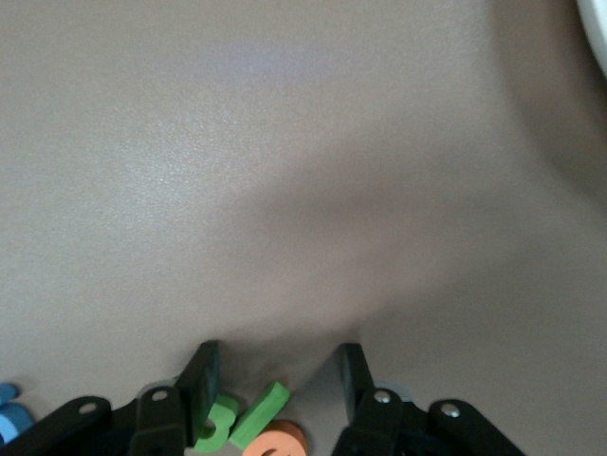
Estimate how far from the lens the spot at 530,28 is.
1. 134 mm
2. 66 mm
1

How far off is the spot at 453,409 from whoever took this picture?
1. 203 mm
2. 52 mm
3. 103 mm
3

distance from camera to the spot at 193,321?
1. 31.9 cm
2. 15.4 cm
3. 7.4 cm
2

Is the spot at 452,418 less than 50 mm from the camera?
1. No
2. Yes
1

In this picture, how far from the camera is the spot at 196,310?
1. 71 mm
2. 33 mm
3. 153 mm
3

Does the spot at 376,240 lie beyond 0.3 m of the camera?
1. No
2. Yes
1

